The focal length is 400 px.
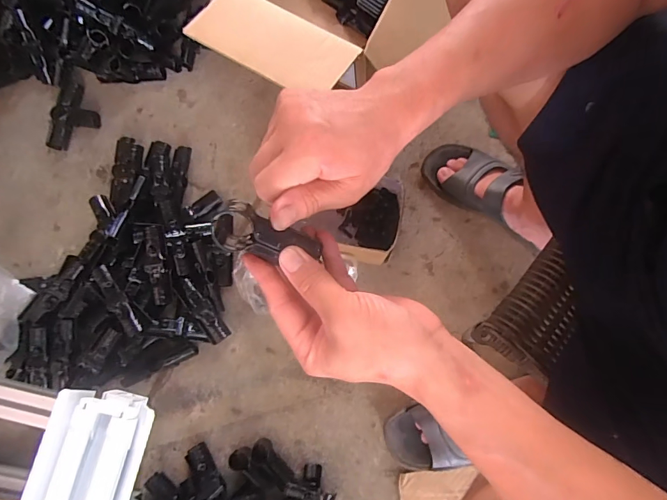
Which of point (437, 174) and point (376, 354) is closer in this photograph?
point (376, 354)

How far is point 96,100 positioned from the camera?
2.785 feet

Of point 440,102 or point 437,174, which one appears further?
point 437,174

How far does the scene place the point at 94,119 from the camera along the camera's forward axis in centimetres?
83.1

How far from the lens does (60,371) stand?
0.704m

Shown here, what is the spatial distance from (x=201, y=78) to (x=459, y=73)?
0.672 meters

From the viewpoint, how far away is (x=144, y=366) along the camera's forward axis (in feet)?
2.309

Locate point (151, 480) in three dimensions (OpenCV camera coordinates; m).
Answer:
(-0.298, 0.380, 0.656)

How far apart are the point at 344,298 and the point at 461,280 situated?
50.0cm

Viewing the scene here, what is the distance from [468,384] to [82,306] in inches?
27.59

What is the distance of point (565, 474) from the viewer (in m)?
0.244

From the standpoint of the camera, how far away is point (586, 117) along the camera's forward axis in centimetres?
39.8

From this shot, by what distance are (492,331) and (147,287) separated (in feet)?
1.826

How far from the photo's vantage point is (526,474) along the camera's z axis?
0.796 ft

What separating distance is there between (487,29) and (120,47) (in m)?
0.755

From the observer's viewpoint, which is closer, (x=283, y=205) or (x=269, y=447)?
(x=283, y=205)

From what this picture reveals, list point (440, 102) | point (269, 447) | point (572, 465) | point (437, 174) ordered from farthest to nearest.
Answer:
point (437, 174) → point (269, 447) → point (440, 102) → point (572, 465)

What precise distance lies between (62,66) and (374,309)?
0.918 meters

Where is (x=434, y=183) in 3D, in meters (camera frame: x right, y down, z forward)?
(0.191, -0.125, 0.755)

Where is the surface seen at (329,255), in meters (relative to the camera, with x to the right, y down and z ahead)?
(-0.003, 0.005, 0.321)

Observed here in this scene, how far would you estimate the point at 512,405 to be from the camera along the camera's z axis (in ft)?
0.867

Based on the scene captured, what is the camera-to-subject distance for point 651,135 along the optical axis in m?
0.379

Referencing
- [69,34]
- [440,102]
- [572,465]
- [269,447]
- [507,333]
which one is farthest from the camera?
[69,34]
